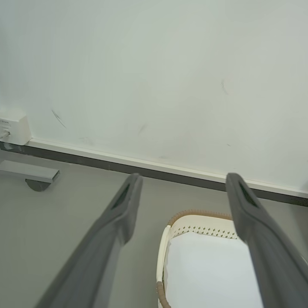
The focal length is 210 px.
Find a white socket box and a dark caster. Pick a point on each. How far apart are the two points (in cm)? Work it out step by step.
White socket box: at (11, 126), depth ≈ 62.7 cm
Dark caster: at (37, 185), depth ≈ 62.0 cm
Difference across the image ≈ 20.2 cm
Depth difference = 62.7 − 62.0 = 0.7 cm
Total distance = √(difference across the image² + depth difference²) = √(20.2² + 0.7²) = 20.2 cm
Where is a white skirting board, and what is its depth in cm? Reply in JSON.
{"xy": [161, 167], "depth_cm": 73.1}
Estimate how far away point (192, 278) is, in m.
0.449
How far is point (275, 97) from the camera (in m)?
0.569
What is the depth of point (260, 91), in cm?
56.3
